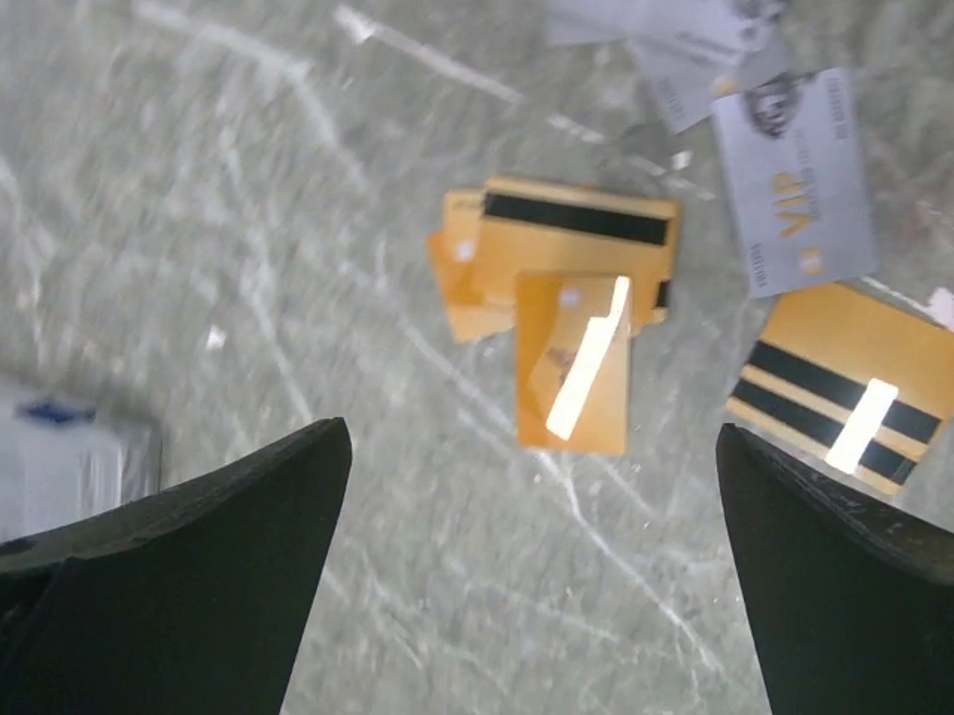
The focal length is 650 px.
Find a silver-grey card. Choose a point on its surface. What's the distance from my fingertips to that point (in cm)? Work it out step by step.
Where the fingertips would meet: at (530, 437), depth ≈ 14.9 cm
Silver-grey card: at (784, 122), depth ≈ 26.7 cm
Ahead = object depth - fingertip depth = 26.7 - 14.9 = 11.8 cm
Right of the fingertips ≈ 10.1 cm
Down from the fingertips ≈ -11.7 cm
Distance = √(ahead² + right² + down²) = √(11.8² + 10.1² + (-11.7)²) = 19.4 cm
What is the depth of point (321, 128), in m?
0.312
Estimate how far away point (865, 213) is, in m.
0.268
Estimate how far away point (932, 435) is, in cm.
27.9
